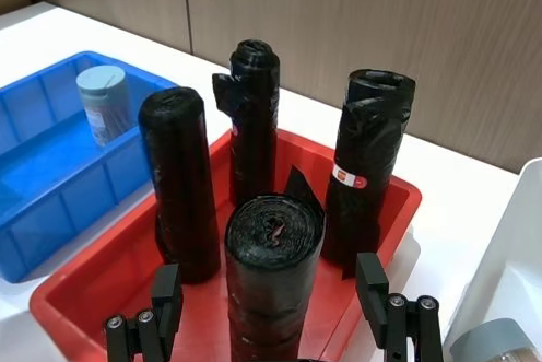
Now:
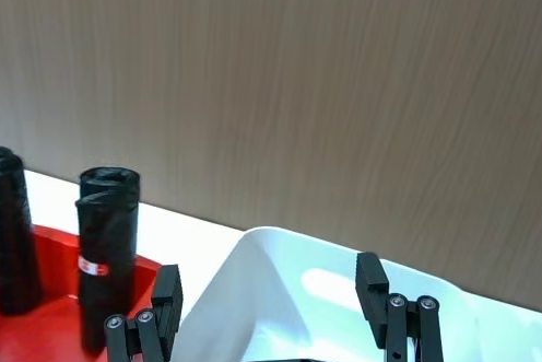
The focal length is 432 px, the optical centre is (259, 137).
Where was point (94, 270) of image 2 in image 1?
[351, 182]
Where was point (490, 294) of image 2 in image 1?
out of view
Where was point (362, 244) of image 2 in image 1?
out of view
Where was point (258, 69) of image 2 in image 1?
out of view
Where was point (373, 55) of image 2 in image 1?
out of view
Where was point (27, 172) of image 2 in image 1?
hidden
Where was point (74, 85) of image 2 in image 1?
out of view
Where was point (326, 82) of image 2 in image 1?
out of view
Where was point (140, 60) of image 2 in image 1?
out of view
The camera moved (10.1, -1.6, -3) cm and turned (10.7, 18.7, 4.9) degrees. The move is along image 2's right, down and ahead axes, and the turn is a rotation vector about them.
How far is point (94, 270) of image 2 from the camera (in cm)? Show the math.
In image 1: (351, 182)
Lens distortion: small
Without the rotation = (351, 182) rotated by (-10.7, -18.7, -4.9) degrees = (216, 263)
Disparity in x = 216 - 94 = 122 px
Pixels from centre = 216 - 259 = -43 px
Depth = (focal length * move right - pixels from centre * move ahead) / disparity = (432 * 10.1 - (-43) * (-3)) / 122 = (4363.2 - 129) / 122 = 4234.2 / 122 = 34.7 cm
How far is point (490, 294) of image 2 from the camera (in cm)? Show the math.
In image 1: out of view, so can't triangulate
Depth: about 49.7 cm
